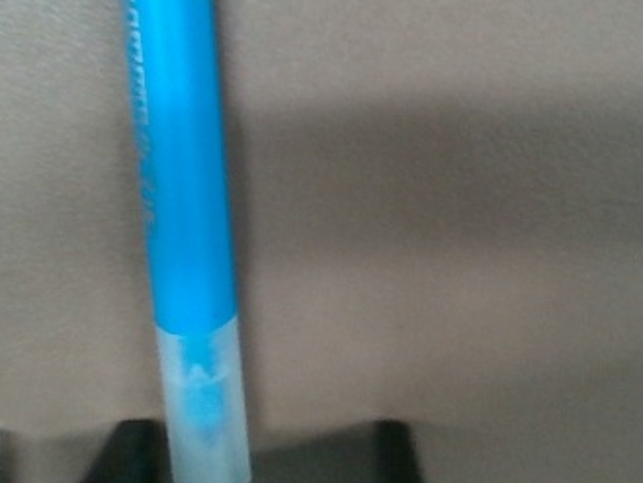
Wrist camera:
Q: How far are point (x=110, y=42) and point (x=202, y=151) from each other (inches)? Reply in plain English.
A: Around 1 in, point to point.
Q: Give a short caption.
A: Blue marker between gripper fingers
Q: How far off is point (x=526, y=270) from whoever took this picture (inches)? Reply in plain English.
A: Depth: 6 in.
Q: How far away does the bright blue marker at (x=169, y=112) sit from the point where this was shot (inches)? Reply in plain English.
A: Somewhere near 5 in.
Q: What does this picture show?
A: A bright blue marker with a translucent cap lies on a plain grayish-beige surface, with dark gripper tips at the bottom edge.
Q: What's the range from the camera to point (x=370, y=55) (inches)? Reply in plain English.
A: 5 in from the camera.
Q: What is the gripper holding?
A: It doesn't appear to be gripping anything, though a capped marker lies between its fingers.
